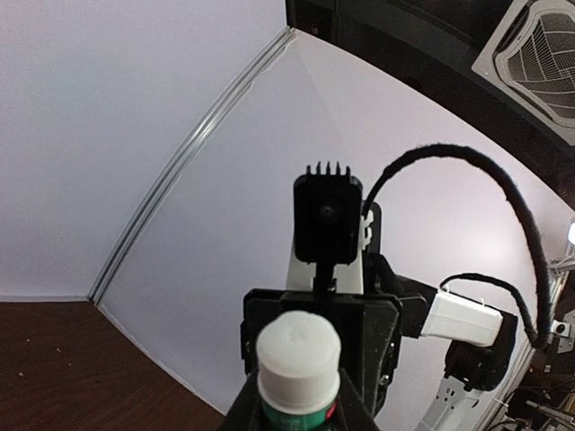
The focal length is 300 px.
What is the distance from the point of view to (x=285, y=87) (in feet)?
2.550

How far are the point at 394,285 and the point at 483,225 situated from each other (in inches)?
21.70

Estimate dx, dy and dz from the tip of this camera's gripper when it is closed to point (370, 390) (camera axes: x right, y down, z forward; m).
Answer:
(0.031, 0.019, 0.022)

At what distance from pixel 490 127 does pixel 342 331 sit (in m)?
2.806

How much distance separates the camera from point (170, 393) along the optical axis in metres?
0.503

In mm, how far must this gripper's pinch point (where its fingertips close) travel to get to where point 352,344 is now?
53

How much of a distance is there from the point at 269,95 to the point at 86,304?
71.2cm

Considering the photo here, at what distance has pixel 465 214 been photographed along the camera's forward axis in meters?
0.666

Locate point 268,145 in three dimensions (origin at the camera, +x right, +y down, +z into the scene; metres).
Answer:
(-0.068, -0.200, 0.742)

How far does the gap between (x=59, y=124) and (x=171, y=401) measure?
21.10 inches

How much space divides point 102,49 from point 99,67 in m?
0.031

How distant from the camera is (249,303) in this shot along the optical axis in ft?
0.546

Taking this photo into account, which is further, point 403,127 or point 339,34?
point 339,34

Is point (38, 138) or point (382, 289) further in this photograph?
point (38, 138)

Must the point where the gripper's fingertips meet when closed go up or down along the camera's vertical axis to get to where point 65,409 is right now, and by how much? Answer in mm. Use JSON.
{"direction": "down", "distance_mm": 204}

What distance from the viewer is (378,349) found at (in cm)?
13.2

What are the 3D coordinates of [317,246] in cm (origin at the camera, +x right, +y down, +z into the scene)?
(1.2, 1.2, 16.3)

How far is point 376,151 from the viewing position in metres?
0.719

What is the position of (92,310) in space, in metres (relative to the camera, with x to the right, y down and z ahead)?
(-0.474, 0.201, 0.581)

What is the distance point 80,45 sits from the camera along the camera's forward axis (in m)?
0.323

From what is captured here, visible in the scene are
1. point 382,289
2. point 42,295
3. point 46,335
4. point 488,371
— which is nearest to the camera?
point 382,289

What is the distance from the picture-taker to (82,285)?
0.611 metres

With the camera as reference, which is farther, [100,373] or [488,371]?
[100,373]

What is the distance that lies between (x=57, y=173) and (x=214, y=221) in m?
0.378

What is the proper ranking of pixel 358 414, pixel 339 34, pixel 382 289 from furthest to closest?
pixel 339 34, pixel 382 289, pixel 358 414

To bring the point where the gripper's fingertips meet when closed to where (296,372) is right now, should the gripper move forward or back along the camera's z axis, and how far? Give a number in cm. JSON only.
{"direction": "back", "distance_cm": 4.1}

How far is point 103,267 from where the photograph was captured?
666 mm
